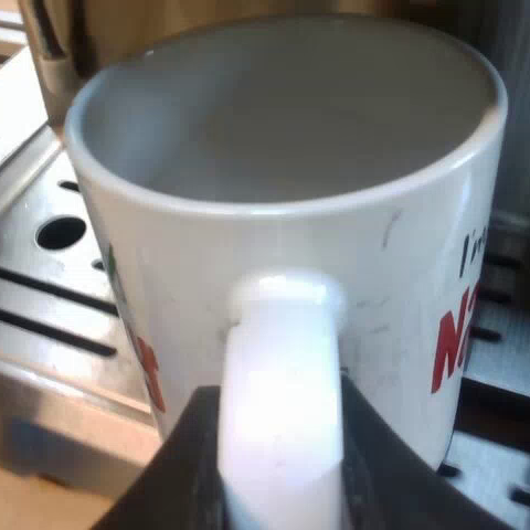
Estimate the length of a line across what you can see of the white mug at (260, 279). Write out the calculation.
Actual size: about 7.4 cm
Edges: (126, 323), (489, 206)
Apparent size = sqrt((489 - 126)^2 + (323 - 206)^2) = 381 px
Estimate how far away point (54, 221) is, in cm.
25.7
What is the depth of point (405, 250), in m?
0.112
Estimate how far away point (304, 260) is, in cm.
10.6
